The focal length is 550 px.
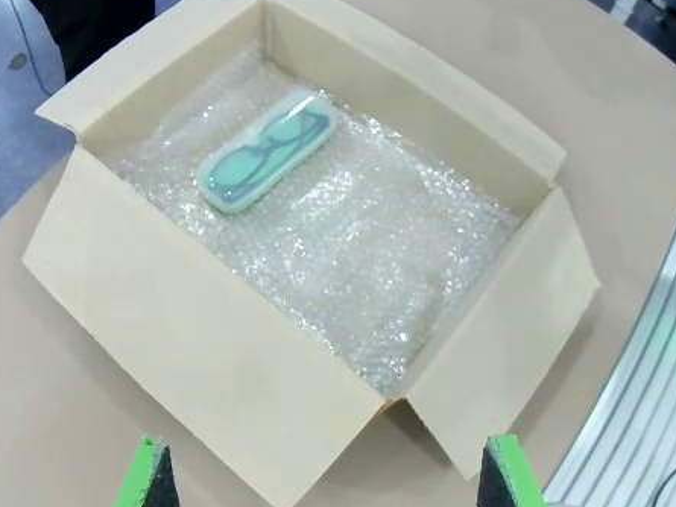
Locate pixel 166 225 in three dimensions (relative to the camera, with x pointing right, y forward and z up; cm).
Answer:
(-13.5, 42.1, 2.4)

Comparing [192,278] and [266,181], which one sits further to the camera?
[266,181]

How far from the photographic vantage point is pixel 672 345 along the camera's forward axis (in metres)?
0.696

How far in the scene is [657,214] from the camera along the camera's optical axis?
1.987 feet

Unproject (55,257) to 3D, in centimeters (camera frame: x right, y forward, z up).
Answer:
(-25.5, 45.4, 0.0)

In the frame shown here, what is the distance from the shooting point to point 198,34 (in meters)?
0.523

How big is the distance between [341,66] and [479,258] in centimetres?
24.2

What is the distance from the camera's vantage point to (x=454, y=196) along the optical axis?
55.6cm

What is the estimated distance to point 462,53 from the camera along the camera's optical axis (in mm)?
671

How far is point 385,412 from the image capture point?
47.5 cm

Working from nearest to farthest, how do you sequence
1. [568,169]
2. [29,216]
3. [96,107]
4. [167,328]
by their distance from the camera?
1. [167,328]
2. [96,107]
3. [29,216]
4. [568,169]

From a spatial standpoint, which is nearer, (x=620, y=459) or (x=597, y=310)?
(x=597, y=310)

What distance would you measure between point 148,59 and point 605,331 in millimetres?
547

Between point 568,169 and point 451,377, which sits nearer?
point 451,377

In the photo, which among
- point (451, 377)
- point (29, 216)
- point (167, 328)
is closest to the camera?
point (451, 377)

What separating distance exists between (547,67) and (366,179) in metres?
0.333

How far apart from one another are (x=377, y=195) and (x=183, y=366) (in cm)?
25.9

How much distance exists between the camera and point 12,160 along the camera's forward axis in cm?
155.2

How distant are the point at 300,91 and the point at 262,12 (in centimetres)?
9.8

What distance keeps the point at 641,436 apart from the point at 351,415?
49.0 centimetres

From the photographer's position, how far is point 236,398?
16.06 inches

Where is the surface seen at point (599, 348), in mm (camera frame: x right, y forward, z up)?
(273, 524, -94)

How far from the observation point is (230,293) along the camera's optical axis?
1.336 ft
